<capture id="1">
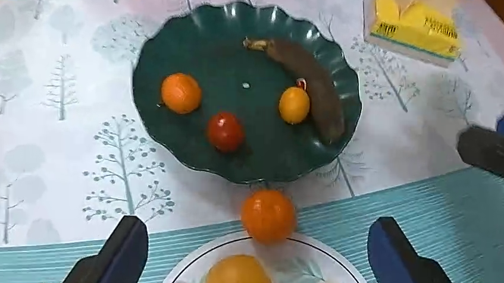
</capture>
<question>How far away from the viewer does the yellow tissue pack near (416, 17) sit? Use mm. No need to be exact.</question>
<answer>440</answer>
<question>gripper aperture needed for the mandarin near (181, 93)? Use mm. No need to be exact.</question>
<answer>41</answer>
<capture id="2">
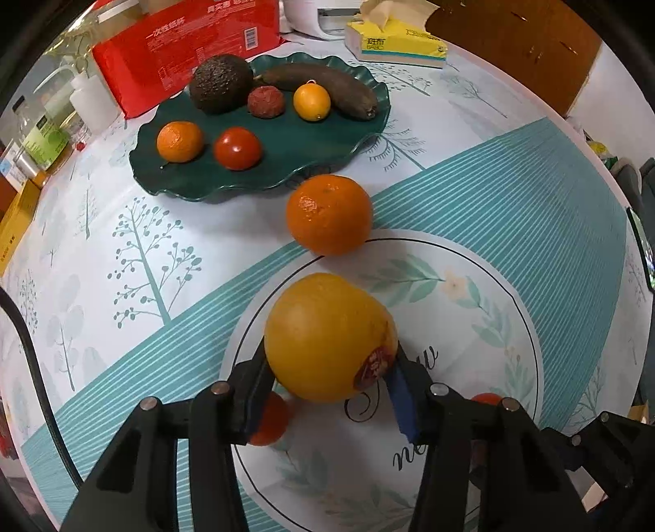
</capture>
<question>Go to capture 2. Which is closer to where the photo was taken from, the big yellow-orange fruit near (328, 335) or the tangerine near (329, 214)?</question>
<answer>big yellow-orange fruit</answer>
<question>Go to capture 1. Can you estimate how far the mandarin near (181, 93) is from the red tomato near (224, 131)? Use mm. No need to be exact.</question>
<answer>56</answer>
